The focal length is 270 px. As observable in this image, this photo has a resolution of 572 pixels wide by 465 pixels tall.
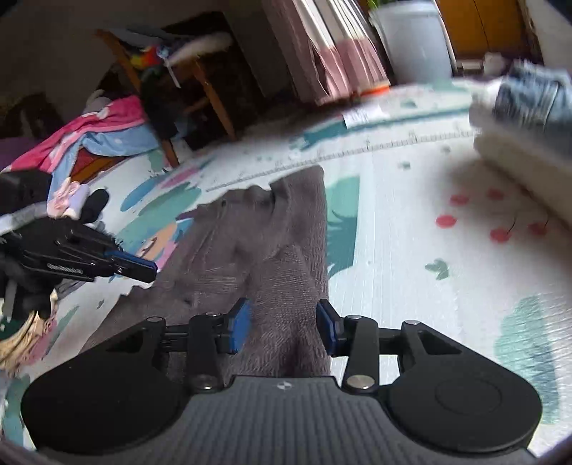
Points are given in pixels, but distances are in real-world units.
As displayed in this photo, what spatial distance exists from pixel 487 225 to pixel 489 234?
1.3cm

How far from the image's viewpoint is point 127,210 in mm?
910

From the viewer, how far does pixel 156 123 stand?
41.89 inches

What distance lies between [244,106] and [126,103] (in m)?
0.60

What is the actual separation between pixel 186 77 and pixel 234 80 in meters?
0.31

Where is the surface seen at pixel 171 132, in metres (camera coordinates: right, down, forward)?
(-0.534, -0.521, 1.095)

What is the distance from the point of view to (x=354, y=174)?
0.40m

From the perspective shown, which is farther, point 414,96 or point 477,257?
point 414,96

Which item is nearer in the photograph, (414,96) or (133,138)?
(414,96)

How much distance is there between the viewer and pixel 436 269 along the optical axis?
20.2 cm

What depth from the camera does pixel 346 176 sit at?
0.40 m

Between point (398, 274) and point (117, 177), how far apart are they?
113.0 centimetres

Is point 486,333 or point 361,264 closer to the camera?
point 486,333

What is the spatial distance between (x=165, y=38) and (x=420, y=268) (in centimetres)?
142.0

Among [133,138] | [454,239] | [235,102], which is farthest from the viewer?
[235,102]

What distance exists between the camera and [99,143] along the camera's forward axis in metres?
0.84

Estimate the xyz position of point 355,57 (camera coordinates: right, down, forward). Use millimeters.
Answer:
(215, -561, 640)

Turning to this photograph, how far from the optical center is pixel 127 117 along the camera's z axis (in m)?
0.95

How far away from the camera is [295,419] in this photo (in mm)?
44

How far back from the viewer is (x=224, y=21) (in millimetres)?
1013

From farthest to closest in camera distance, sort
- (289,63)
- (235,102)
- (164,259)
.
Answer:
(235,102) → (289,63) → (164,259)

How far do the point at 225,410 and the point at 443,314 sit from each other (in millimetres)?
180

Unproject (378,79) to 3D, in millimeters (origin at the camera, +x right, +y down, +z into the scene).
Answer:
(307, -537, 718)
